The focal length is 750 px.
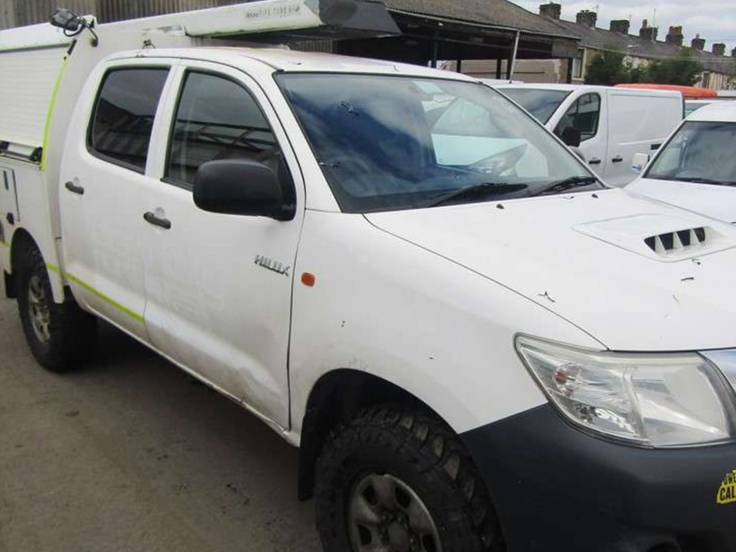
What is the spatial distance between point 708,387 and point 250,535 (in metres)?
2.02

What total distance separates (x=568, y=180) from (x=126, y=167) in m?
2.13

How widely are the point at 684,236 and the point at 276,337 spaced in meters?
1.52

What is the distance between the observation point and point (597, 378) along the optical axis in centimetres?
190

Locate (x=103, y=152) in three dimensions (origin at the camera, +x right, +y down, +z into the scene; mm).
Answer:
(-1377, -641, 4003)

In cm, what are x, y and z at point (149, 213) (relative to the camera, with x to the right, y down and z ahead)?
(-99, -28, 348)

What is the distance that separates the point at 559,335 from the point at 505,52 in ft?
88.1

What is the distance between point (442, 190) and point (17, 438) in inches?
106

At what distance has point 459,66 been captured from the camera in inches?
1204

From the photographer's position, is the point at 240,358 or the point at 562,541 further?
the point at 240,358

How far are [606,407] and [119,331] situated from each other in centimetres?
455

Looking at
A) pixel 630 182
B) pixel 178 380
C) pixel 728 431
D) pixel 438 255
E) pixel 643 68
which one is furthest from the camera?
pixel 643 68

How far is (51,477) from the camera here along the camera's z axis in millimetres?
3595

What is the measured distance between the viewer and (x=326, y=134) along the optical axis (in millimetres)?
2901

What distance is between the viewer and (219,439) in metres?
3.99

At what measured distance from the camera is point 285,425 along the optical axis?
9.33 feet

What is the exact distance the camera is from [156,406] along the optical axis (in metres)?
4.41

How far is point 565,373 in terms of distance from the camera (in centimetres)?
192

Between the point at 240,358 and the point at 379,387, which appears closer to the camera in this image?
the point at 379,387

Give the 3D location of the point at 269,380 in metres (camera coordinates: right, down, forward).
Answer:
(-0.37, 0.40, 2.85)

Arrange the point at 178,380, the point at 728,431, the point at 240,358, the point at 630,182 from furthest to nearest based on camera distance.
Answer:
the point at 630,182
the point at 178,380
the point at 240,358
the point at 728,431

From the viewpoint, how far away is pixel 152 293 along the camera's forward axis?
11.7 feet
